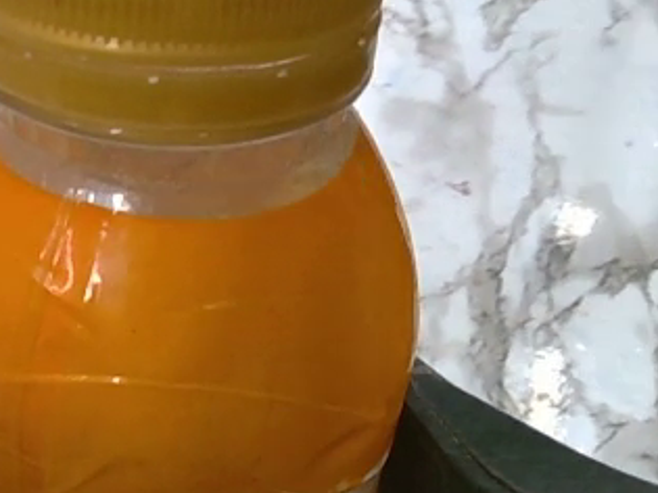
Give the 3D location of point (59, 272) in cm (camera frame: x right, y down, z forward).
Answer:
(-2.4, 0.2, 7.1)

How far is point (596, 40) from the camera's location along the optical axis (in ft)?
1.405

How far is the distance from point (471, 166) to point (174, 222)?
0.334 meters

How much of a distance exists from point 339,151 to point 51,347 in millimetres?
33

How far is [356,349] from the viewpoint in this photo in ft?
0.273

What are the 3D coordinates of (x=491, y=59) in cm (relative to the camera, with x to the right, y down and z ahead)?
(7.9, -9.2, 41.9)

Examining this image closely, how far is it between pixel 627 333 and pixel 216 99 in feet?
1.098

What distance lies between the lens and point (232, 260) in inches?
2.87

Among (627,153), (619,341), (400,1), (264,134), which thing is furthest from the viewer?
(400,1)

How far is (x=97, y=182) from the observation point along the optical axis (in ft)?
0.229

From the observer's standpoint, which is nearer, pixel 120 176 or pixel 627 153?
pixel 120 176

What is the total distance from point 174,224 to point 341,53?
0.020 m

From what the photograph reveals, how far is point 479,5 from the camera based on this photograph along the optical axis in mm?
432

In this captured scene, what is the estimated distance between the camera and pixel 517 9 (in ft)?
1.421

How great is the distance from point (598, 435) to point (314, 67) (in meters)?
0.315

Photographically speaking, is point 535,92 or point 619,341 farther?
point 535,92

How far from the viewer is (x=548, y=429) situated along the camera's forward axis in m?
0.348

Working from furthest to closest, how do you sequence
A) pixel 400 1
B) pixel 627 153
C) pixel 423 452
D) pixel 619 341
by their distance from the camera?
pixel 400 1, pixel 627 153, pixel 619 341, pixel 423 452

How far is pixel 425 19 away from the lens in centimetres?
42.7

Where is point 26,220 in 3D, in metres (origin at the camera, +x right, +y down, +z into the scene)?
(-0.028, -0.002, 0.072)

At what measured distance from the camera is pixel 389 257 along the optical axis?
88mm

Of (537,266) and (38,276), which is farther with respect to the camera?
(537,266)
